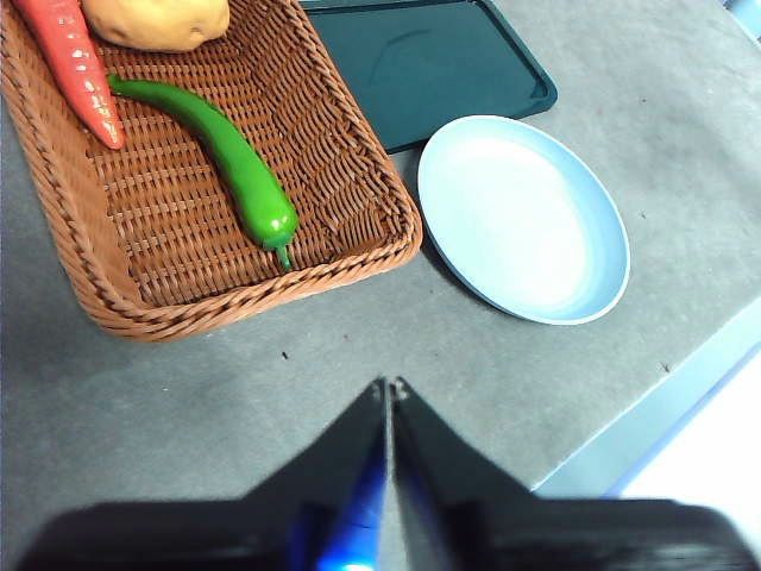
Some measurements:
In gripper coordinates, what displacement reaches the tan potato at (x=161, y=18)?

left 14.9 cm; up 11.2 cm; forward 27.7 cm

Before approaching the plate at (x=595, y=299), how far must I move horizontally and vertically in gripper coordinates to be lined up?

right 16.6 cm; down 9.1 cm

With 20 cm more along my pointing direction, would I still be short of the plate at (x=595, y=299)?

yep

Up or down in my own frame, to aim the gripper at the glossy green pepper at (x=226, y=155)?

up

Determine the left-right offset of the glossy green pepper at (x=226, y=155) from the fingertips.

left 10.1 cm

